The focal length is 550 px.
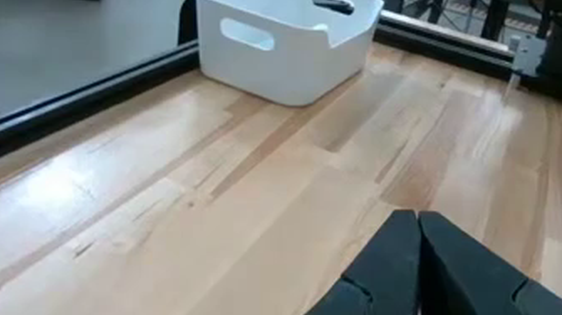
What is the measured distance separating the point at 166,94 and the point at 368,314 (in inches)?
18.71

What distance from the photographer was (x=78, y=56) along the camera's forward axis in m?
2.723

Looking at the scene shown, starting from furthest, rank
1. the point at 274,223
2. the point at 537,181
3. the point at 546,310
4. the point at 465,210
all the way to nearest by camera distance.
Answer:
the point at 537,181 → the point at 465,210 → the point at 274,223 → the point at 546,310

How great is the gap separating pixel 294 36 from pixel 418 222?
0.409 metres

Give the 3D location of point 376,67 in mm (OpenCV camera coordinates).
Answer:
(118, -110, 656)

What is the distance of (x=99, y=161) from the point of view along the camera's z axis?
411mm

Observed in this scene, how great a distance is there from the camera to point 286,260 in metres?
0.341

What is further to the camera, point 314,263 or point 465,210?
point 465,210

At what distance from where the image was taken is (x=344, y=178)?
431mm

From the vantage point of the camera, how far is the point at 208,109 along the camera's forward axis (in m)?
0.504

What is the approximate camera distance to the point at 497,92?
0.643 meters

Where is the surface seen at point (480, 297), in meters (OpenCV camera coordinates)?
(0.025, 0.018, 0.067)

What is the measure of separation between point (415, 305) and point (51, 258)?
0.972 feet

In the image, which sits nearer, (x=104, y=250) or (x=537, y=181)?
(x=104, y=250)

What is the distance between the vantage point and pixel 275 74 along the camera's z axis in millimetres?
515

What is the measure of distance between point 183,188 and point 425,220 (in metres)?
0.313

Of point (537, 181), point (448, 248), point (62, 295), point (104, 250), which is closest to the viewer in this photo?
point (448, 248)

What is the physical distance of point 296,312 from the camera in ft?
0.999

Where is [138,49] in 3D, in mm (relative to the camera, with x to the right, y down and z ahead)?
(-705, -549, 2885)

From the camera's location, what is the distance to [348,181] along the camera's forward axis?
16.78 inches

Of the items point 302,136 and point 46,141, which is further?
point 302,136

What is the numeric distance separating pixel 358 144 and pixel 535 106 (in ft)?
0.927

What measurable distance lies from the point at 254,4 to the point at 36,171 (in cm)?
32.9
